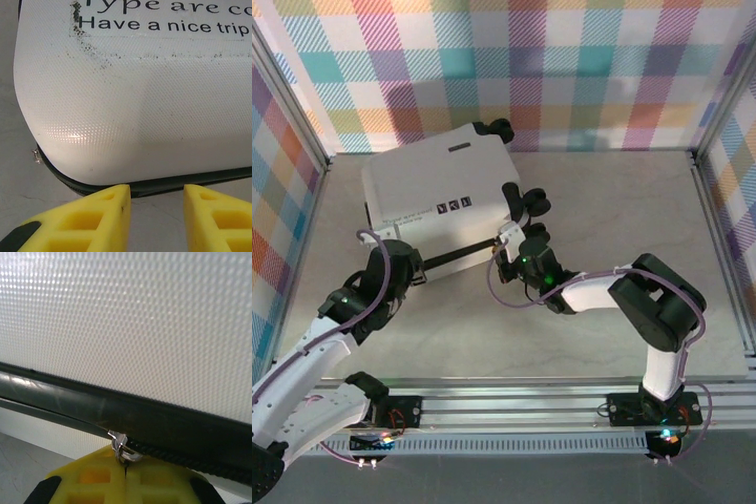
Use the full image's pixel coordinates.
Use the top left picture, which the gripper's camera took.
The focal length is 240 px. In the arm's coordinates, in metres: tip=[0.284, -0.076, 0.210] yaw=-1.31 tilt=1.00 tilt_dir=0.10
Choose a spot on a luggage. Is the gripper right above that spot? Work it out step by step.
Luggage: at (195, 108)
Where the gripper would land: (112, 227)
Offset right in the image ≈ 0.015 m
Offset up in the image ≈ 0.036 m
Image right, in the arm's axes = (cos(yaw), sin(yaw)) = (cos(-1.31), sin(-1.31)) = (0.258, -0.966)
Image up, in the arm's axes = (-sin(yaw), cos(yaw)) = (0.966, 0.258)
Move = offset right × image right + offset up × image up = 0.015 × (0.258, -0.966) + 0.036 × (0.966, 0.258) = (0.039, -0.005) m
New position = tip + move = (0.284, -0.076) + (0.039, -0.005) = (0.323, -0.081) m
Distance to move = √(0.039² + (-0.005)²) = 0.039 m
Lined up (within 0.02 m)? 0.039 ≥ 0.02, so no
